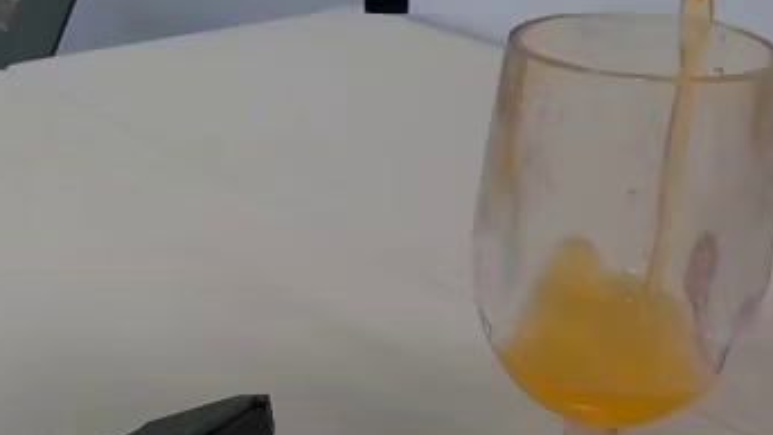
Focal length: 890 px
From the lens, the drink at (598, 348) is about 8 inches away.
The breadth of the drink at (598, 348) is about 2 inches.
